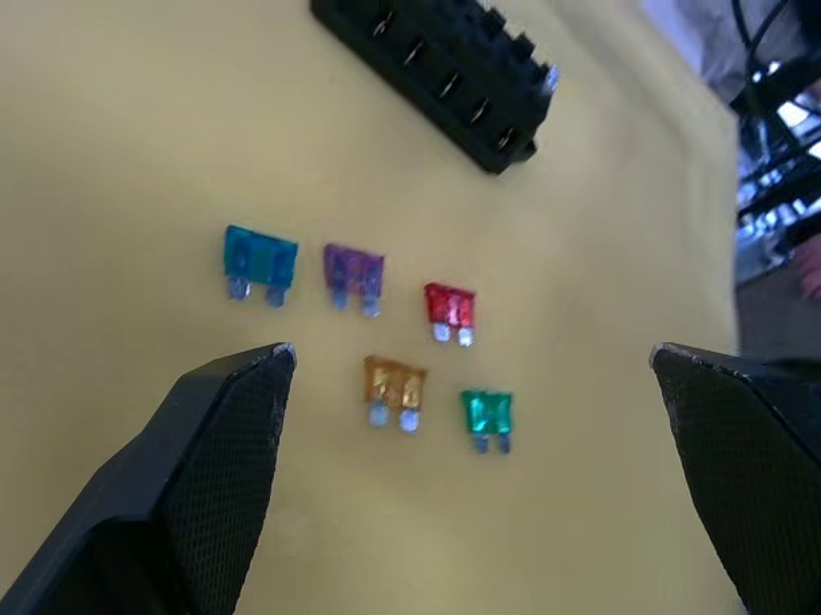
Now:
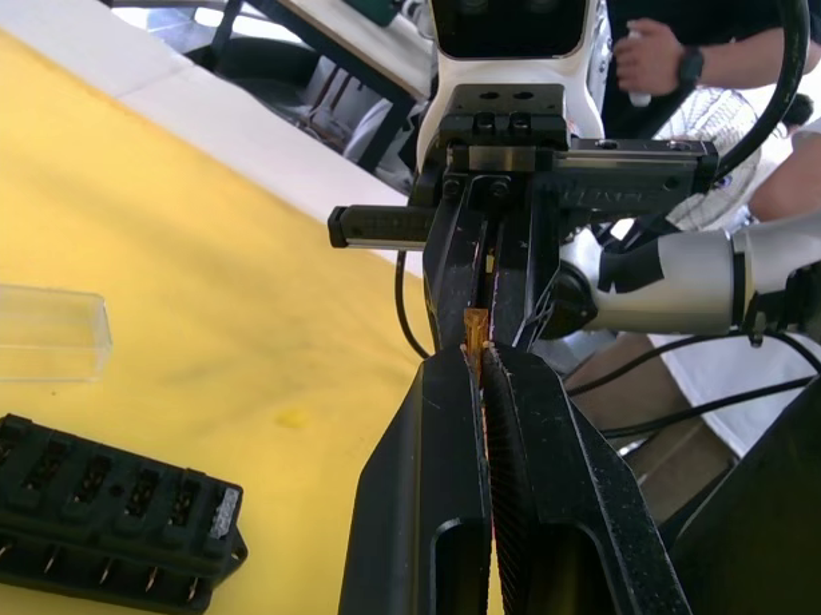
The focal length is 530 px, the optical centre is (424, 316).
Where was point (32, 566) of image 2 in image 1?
[396, 50]
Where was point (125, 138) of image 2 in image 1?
out of view
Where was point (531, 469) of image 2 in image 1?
on the gripper
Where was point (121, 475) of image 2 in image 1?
[470, 9]
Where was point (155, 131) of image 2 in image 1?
out of view
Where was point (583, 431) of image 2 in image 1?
on the gripper
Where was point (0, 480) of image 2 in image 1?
out of view
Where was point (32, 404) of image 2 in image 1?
out of view
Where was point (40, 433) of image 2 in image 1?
out of view
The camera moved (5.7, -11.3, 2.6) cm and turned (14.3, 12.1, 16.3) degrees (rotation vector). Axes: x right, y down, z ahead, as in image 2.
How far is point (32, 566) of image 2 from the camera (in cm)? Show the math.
Same point in image 1: (396, 50)
Lens distortion: too large to triangulate
Depth by eye ≈ 16.5 cm
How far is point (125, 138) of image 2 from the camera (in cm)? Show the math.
Same point in image 1: out of view, so can't triangulate
Depth by eye ≈ 39.8 cm
